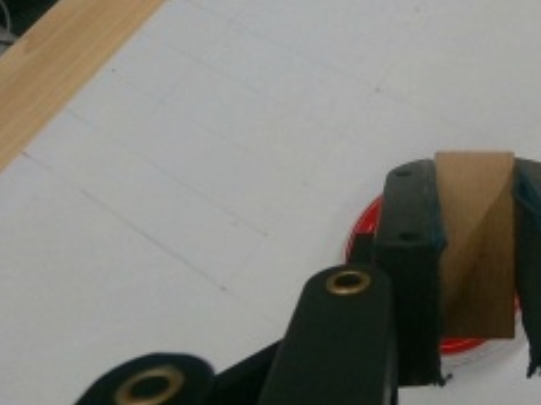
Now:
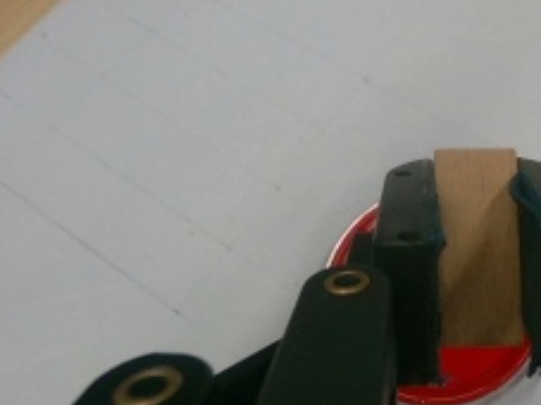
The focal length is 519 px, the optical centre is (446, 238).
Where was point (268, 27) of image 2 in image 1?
[294, 51]
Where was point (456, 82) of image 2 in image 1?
[454, 87]
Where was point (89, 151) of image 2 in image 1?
[150, 162]
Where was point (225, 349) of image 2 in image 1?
[263, 319]
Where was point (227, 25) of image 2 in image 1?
[261, 51]
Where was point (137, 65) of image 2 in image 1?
[187, 90]
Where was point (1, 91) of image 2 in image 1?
[80, 118]
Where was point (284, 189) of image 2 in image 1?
[311, 184]
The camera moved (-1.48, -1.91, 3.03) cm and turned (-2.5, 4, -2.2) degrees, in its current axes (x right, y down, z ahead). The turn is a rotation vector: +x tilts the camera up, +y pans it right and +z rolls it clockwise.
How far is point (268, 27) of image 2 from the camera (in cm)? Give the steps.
Same point in image 1: (294, 51)
Lens distortion: small
With the camera's turn undone = (294, 51) rotated by (2.5, -4, 2.2) degrees = (259, 14)
Parallax in y = 14 - 27 = -13 px
Pixels from centre = 14 - 238 = -224 px
Depth = (focal length * move down - pixels from centre * move ahead) / parallax = (519 * (-1.91) - (-224) * 3.03) / (-13) = (-991.29 - (-678.72)) / (-13) = -312.57 / (-13) = 24.0 cm
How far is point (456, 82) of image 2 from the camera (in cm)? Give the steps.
Same point in image 1: (454, 87)
Lens distortion: small
With the camera's turn undone = (454, 87) rotated by (2.5, -4, 2.2) degrees = (424, 62)
Parallax in x = 424 - 456 = -32 px
Pixels from centre = 424 - 446 = -22 px
Depth = (focal length * move right - pixels from centre * move ahead) / parallax = (519 * (-1.48) - (-22) * 3.03) / (-32) = (-768.12 - (-66.66)) / (-32) = -701.46 / (-32) = 21.9 cm
